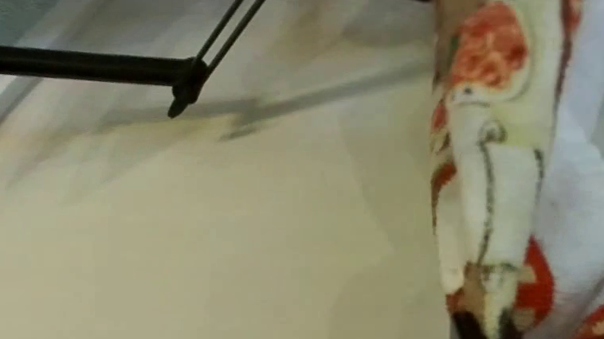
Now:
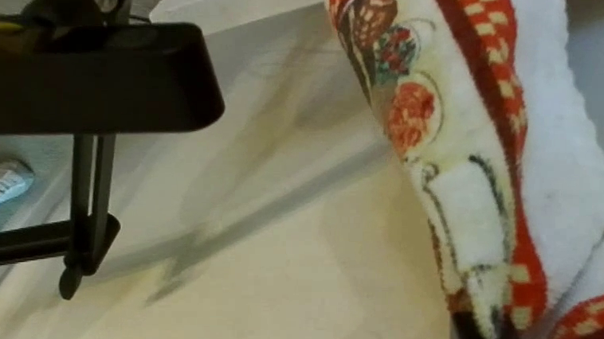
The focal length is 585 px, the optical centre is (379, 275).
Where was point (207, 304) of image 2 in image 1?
[288, 145]
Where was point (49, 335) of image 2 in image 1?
[111, 152]
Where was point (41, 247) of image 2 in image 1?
[144, 73]
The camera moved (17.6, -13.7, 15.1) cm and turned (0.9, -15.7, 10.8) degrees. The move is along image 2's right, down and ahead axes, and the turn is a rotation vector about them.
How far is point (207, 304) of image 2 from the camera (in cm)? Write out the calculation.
In image 1: (288, 145)
Lens distortion: small
Corrected for the turn = (288, 145) rotated by (-0.9, 15.7, -10.8) degrees = (427, 160)
Shift in x = 427 - 207 = 220 px
Pixels from centre = 427 - 379 = 48 px
Depth = (focal length × move right - pixels from centre × move ahead) / shift = (585 × 17.6 - 48 × 15.1) / 220 = (10296 - 724.8) / 220 = 9571.2 / 220 = 43.5 cm
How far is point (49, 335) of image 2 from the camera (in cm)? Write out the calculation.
In image 1: (111, 152)
Lens distortion: small
Corrected for the turn = (111, 152) rotated by (-0.9, 15.7, -10.8) degrees = (271, 205)
Shift in x = 271 - 49 = 222 px
Pixels from centre = 271 - 379 = -108 px
Depth = (focal length × move right - pixels from centre × move ahead) / shift = (585 × 17.6 - (-108) × 15.1) / 222 = (10296 - (-1630.8)) / 222 = 11926.8 / 222 = 53.7 cm
